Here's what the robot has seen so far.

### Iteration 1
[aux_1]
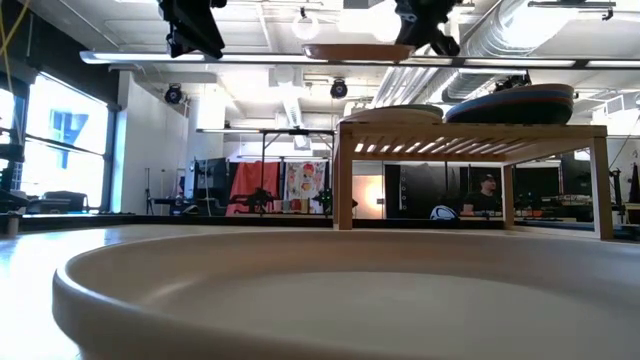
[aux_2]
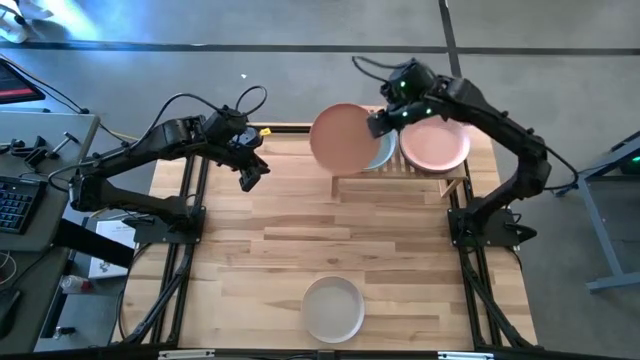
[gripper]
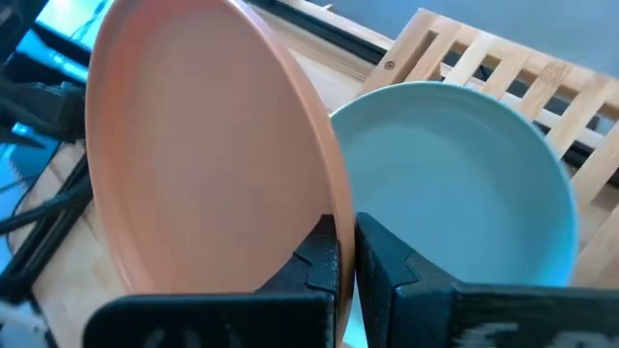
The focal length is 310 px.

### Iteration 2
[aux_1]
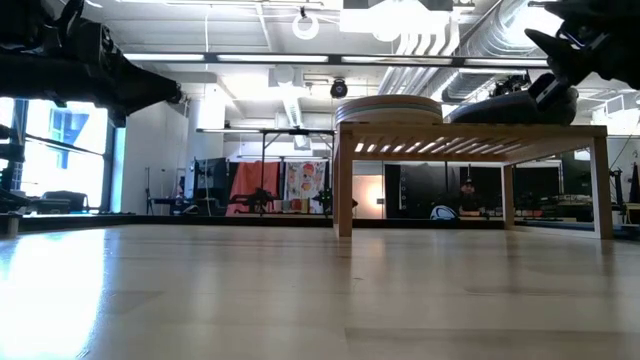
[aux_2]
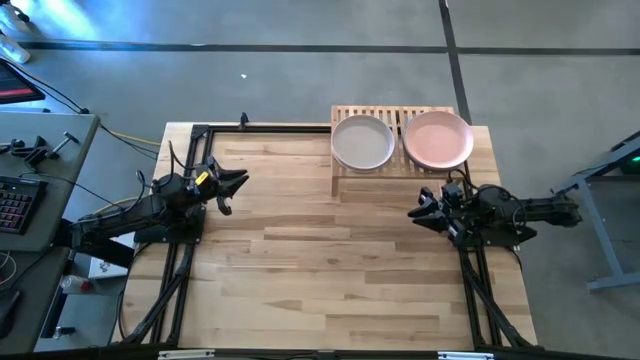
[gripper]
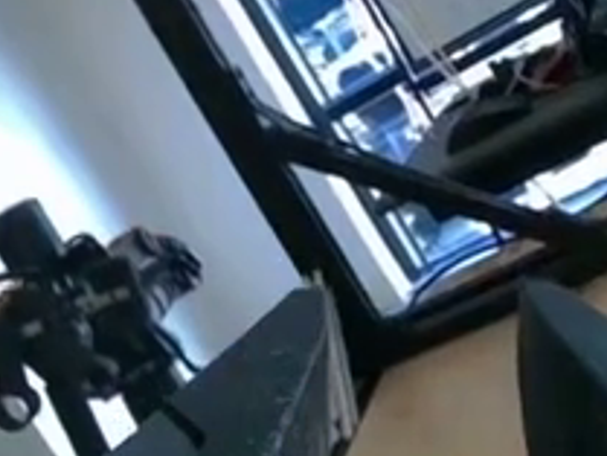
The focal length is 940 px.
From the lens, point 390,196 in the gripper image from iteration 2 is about 0.820 meters away.
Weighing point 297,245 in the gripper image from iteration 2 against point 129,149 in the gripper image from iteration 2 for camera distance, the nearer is point 297,245 in the gripper image from iteration 2.
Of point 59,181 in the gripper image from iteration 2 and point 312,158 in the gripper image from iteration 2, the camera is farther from point 59,181 in the gripper image from iteration 2.
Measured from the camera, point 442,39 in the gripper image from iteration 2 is 3.330 meters away.
